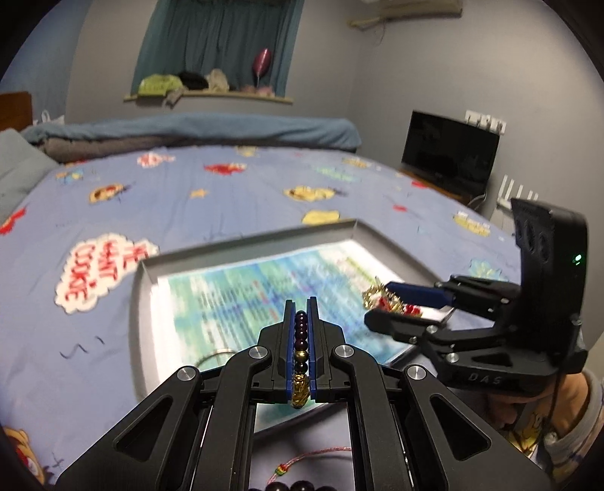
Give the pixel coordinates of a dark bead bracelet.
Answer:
[300,334]

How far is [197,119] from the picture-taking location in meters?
0.836

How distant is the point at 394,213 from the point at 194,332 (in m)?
0.454

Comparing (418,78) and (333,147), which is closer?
(333,147)

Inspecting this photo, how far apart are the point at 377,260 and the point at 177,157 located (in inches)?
28.79

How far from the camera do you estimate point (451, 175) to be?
124.2cm

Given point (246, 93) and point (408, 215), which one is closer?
point (408, 215)

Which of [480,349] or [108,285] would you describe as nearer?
[480,349]

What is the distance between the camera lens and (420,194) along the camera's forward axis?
2.234 ft

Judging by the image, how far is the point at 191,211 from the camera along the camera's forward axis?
0.370m

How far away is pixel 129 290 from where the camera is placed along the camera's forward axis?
196 mm

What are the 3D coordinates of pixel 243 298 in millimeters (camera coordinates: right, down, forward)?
(-59, 48, 224)

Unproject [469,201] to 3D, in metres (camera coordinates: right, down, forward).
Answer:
(1.046, -0.305, 1.163)

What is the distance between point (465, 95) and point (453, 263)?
1.667 m

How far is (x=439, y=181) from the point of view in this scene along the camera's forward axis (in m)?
1.331

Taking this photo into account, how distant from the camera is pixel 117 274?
0.209m

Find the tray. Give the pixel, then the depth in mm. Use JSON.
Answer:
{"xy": [145, 294], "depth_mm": 188}

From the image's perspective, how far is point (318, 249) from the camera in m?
0.309

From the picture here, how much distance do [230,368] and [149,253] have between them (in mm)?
254
